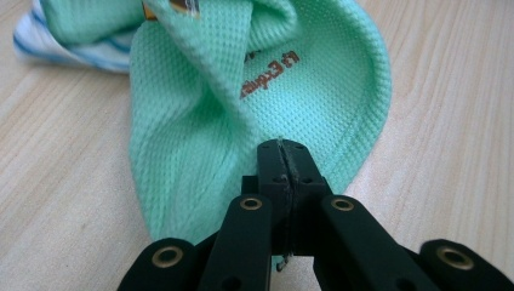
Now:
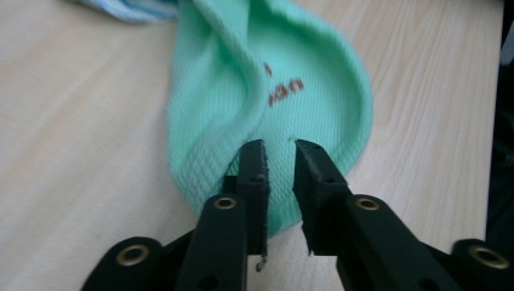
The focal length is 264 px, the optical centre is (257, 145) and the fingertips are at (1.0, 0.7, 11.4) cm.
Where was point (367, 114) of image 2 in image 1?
[386, 82]
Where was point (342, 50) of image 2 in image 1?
[352, 17]
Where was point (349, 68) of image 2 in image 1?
[362, 37]
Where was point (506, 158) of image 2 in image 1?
out of view
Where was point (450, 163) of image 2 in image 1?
[480, 136]
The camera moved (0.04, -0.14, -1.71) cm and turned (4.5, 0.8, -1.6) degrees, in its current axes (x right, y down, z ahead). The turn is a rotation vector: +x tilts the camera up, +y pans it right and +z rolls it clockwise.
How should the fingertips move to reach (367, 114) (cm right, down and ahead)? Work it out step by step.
In image 1: (386, 82)
Lens distortion: small
Without the rotation = (386, 82) rotated by (-4.5, -0.8, 1.6) degrees = (381, 107)
Parallax in x = 381 - 367 = 14 px
Pixels from centre = 381 - 257 = 124 px
Depth = (focal length * move right - pixels from centre * move ahead) / parallax = (264 * 0.04 - 124 * (-1.71)) / 14 = (10.56 - (-212.04)) / 14 = 222.6 / 14 = 15.9 cm
Right of the camera = (x - centre x) * depth / focal length = (367 - 257) * 15.9 / 264 = 6.6 cm
Down from the camera = (y - centre y) * depth / focal length = (114 - 145) * 15.9 / 264 = -1.9 cm
From the fingertips = (right, down, depth) - fingertips = (6.6, -1.9, 15.9) - (1.0, 0.7, 11.4) = (5.6, -2.6, 4.5) cm
Is that point where the fingertips would close? no
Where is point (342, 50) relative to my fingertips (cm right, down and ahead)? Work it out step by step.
In image 1: (352, 17)
Lens distortion: small
Without the rotation = (352, 17) rotated by (-4.5, -0.8, 1.6) degrees = (348, 45)
Parallax in x = 348 - 342 = 6 px, too small to triangulate
Estimated depth: about 16.1 cm
Right of the camera = (x - centre x) * depth / focal length = (342 - 257) * 16.1 / 264 = 5.2 cm
Down from the camera = (y - centre y) * depth / focal length = (50 - 145) * 16.1 / 264 = -5.8 cm
From the fingertips = (right, down, depth) - fingertips = (5.2, -5.8, 16.1) - (1.0, 0.7, 11.4) = (4.2, -6.5, 4.7) cm
Is that point where the fingertips would close? no
